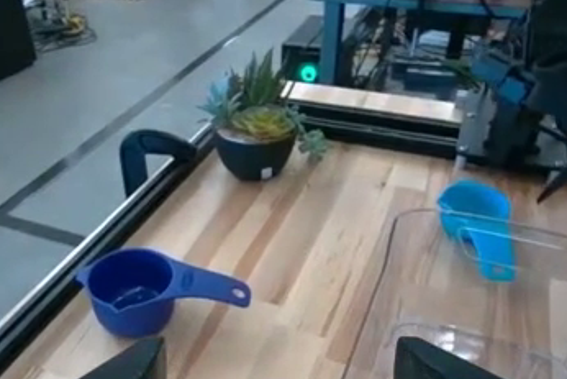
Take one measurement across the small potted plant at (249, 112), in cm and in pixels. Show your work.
True span ~ 12.3 cm
Edges: (227, 76), (283, 165)
Apparent span = sqrt((283 - 227)**2 + (165 - 76)**2) = 105 px
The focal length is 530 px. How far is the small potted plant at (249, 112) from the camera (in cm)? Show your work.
Depth = focal length * true span / apparent span = 530 * 12.3 / 105 = 62.1 cm
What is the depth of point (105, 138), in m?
2.781
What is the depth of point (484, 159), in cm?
65.3
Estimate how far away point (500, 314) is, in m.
0.466
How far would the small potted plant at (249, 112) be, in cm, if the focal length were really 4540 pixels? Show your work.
Depth = focal length * true span / apparent span = 4540 * 12.3 / 105 = 531.8 cm
